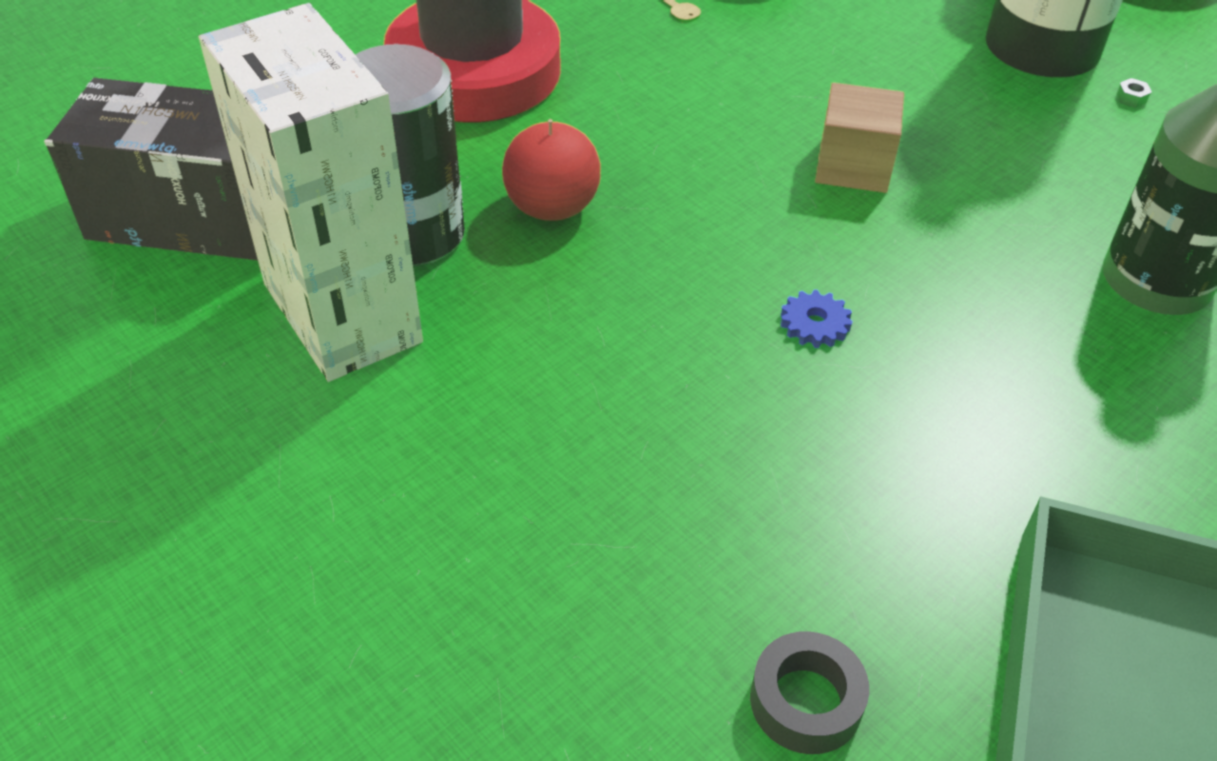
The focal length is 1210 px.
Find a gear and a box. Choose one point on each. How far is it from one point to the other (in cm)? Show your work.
Gear: pixel (813, 329), depth ≈ 71.9 cm
Box: pixel (318, 185), depth ≈ 60.0 cm
Offset in the image plane ≈ 27.3 cm
Depth offset = 71.9 - 60.0 = 11.9 cm
Straight-line distance = √(offset in the image plane² + depth offset²) = √(27.3² + 11.9²) = 29.8 cm
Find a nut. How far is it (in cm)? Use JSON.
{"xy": [1133, 93], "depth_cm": 88.1}
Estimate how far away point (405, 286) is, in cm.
67.9
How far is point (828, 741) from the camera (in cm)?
54.0
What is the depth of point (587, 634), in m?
0.588
